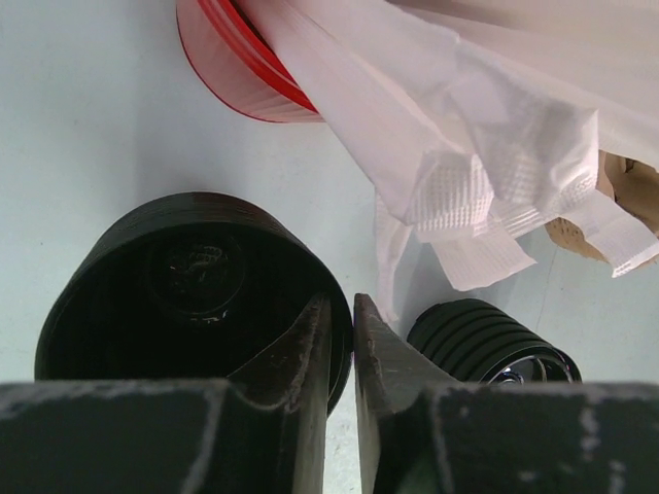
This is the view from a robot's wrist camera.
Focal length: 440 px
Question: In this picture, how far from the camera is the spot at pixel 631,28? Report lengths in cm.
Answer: 9.3 cm

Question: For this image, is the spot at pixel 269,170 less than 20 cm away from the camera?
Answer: No

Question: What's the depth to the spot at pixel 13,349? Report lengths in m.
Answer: 0.249 m

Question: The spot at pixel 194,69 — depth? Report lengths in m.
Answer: 0.236 m

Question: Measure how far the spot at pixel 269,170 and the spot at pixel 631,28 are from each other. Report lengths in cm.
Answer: 20.0 cm

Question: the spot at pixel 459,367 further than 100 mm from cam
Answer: Yes

